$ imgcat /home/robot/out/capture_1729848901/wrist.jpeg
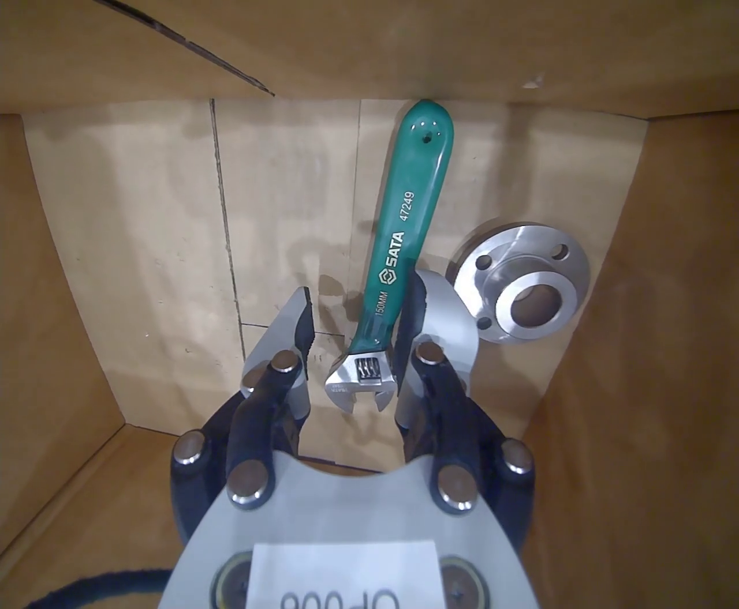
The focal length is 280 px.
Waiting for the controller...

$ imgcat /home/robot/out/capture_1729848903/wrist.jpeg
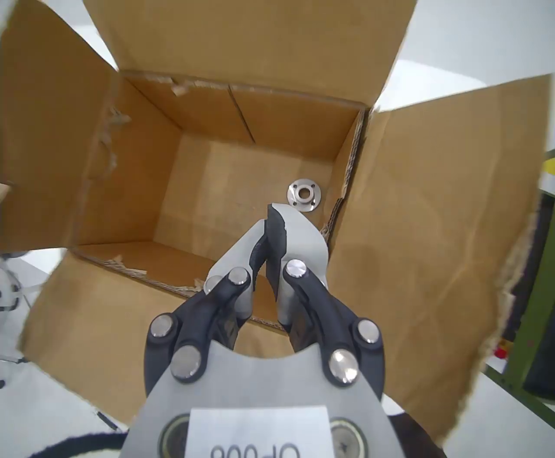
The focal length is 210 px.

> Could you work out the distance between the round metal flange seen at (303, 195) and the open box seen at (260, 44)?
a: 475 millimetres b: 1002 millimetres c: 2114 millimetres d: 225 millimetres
d
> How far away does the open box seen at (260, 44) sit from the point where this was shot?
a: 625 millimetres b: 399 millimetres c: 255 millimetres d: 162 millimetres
d
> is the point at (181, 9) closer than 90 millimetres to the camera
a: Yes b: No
b
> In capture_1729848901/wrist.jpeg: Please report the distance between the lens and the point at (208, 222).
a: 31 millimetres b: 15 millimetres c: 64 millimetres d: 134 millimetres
d
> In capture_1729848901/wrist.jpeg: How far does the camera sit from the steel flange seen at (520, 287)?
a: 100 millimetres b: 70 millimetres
a
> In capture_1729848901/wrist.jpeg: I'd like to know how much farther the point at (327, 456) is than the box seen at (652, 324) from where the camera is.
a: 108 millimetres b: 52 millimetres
a
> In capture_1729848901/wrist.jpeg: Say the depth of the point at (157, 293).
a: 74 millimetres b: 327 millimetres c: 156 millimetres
c
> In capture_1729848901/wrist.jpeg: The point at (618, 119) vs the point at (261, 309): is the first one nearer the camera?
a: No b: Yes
b
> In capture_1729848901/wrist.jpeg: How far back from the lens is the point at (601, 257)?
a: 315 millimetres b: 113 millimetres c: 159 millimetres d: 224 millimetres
b
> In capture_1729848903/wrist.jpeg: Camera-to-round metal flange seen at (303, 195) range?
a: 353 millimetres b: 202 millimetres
a
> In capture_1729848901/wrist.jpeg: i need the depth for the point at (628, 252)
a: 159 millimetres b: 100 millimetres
b
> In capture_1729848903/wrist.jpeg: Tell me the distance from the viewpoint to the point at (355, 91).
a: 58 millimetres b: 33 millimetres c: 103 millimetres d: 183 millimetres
d
